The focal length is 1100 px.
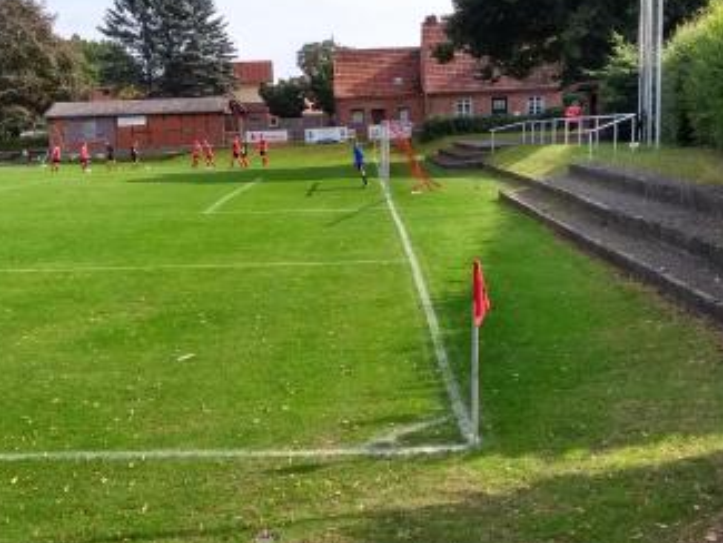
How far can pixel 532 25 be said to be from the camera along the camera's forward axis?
4652 centimetres

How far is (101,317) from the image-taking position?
1378 centimetres

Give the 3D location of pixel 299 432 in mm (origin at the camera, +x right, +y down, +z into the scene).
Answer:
(-499, 1290, 8724)

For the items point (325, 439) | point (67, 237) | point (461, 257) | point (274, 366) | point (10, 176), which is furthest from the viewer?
point (10, 176)

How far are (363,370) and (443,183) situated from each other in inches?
902

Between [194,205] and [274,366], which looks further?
[194,205]

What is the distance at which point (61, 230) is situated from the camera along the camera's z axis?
2417cm

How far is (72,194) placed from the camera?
35963 mm

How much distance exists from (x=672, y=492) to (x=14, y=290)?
462 inches

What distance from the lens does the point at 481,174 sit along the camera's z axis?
36.0 metres

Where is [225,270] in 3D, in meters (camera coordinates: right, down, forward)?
(-2.17, -0.01, 17.57)

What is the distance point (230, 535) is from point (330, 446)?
1.87 meters

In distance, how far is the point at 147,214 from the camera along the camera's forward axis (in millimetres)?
27411

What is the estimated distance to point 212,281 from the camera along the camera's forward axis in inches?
648

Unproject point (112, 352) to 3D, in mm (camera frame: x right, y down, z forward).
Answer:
(-2689, 876, 11760)

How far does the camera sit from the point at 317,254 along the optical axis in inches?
752

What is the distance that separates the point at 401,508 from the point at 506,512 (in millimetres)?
673

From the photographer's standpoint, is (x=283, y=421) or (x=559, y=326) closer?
(x=283, y=421)

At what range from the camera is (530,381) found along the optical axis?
32.5ft

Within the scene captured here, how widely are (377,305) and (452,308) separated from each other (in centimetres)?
100

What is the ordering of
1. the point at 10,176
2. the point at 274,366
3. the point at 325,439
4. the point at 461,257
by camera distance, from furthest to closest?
the point at 10,176
the point at 461,257
the point at 274,366
the point at 325,439

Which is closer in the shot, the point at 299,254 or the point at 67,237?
the point at 299,254

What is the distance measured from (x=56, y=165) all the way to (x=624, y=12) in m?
30.3
